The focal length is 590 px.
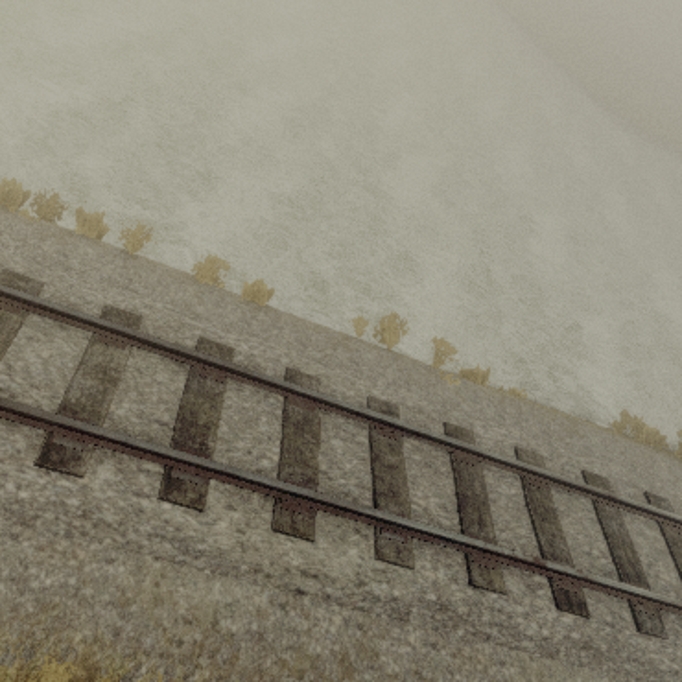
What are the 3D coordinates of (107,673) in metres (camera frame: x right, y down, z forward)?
(-2.29, 3.15, 6.22)

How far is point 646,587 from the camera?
10.0m

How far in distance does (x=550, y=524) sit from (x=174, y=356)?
628 centimetres

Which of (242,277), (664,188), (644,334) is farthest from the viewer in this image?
(664,188)

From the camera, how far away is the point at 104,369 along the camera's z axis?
761 centimetres

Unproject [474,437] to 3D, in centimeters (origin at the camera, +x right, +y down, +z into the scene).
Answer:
(217, 149, 1026)

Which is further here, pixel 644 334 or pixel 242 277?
pixel 644 334

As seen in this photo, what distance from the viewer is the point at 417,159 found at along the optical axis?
18807 millimetres

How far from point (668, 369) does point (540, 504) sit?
9.50 meters

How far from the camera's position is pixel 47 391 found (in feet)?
23.4

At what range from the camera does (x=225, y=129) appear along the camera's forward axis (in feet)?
47.7

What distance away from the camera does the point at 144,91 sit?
13966mm

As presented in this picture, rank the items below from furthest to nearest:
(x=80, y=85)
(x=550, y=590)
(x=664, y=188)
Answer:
(x=664, y=188), (x=80, y=85), (x=550, y=590)

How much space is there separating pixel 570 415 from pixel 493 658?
637 centimetres

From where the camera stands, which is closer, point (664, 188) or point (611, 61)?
point (664, 188)

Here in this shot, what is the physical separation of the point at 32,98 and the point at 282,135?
648 centimetres

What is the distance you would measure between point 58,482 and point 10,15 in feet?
43.0

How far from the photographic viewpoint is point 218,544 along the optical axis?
23.5 feet

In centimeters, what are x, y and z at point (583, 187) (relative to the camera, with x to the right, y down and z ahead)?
(1006, -654, 2450)

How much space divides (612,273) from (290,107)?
11.9m

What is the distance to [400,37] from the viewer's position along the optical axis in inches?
1085

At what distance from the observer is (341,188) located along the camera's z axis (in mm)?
15352
